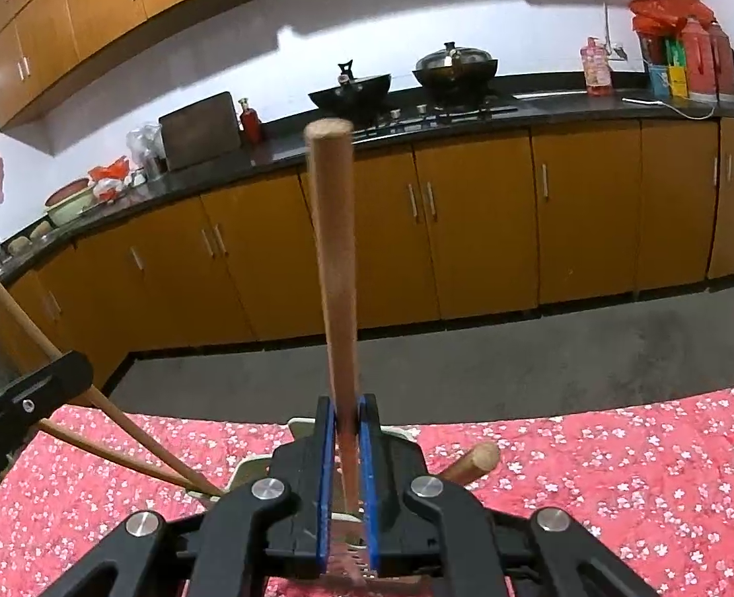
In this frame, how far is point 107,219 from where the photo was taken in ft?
4.750

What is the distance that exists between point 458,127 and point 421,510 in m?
1.250

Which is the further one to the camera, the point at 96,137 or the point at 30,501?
the point at 96,137

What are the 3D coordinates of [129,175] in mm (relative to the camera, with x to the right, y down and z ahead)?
(-1269, -670, 1854)

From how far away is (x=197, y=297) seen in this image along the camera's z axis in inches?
62.84

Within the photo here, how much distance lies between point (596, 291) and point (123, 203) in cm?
199.5

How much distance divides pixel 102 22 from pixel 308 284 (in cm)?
149.4

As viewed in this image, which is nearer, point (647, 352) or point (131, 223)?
point (647, 352)

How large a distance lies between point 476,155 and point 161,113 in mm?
1573

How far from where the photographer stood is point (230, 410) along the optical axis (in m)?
1.443

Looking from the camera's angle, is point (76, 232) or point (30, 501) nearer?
point (30, 501)

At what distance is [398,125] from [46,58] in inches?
68.24

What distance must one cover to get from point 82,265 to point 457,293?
1660mm

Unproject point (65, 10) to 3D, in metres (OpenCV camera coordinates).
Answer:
(-1.352, -1.338, 1.115)

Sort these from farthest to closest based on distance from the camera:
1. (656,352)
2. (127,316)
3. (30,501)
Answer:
(127,316) → (656,352) → (30,501)

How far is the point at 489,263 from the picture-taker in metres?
1.387

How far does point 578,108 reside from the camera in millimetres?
1123

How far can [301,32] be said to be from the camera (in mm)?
1511

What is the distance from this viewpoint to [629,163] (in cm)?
111.9

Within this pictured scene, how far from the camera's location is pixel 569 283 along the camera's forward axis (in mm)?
1390

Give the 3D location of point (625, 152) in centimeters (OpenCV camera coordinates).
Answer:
(86.8, -48.8, 110.1)

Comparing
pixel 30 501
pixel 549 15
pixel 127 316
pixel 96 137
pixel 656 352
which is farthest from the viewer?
pixel 96 137

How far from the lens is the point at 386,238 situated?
4.530ft
